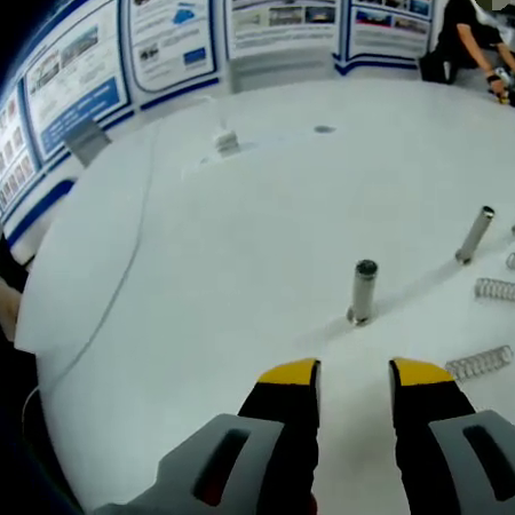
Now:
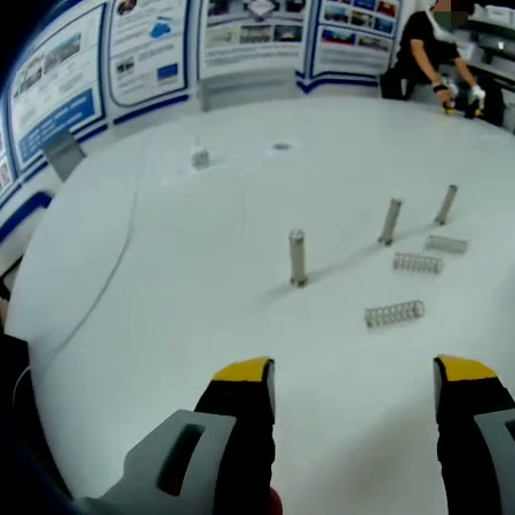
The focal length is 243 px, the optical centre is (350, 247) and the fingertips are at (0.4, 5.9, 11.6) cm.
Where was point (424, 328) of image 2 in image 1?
[511, 377]
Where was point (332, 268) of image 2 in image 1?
[398, 297]
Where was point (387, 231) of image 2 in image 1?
[468, 247]
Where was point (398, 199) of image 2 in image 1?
[490, 210]
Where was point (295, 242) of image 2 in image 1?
[362, 271]
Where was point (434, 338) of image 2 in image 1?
out of view
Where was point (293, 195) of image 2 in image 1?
[342, 190]
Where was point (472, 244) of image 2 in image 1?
out of view
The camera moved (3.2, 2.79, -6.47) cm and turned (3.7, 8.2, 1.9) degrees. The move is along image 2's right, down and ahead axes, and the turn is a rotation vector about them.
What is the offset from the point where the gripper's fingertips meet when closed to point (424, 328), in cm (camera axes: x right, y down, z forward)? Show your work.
Match in image 1: (511, 377)
Lens distortion: too large to triangulate
Depth by eye ≈ 20.2 cm
Right of the camera ≈ 6.7 cm
Down from the camera ≈ 7.3 cm
Offset = (right, down, depth) − fingertips = (6.7, 7.3, 20.2) − (0.4, 5.9, 11.6) = (6.3, 1.4, 8.6) cm
If I closed now, would that point be between the fingertips? no
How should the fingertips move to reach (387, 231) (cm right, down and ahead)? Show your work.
Match in image 1: (468, 247)
Lens distortion: too large to triangulate
Depth by eye ≈ 26.5 cm
Right of the camera = (x − centre x) × depth / focal length = (387 − 350) × 26.5 / 243 = 4.0 cm
Down from the camera = (y − centre y) × depth / focal length = (231 − 247) × 26.5 / 243 = -1.7 cm
Offset = (right, down, depth) − fingertips = (4.0, -1.7, 26.5) − (0.4, 5.9, 11.6) = (3.6, -7.6, 14.9) cm
If I closed now, would that point be between the fingertips? no
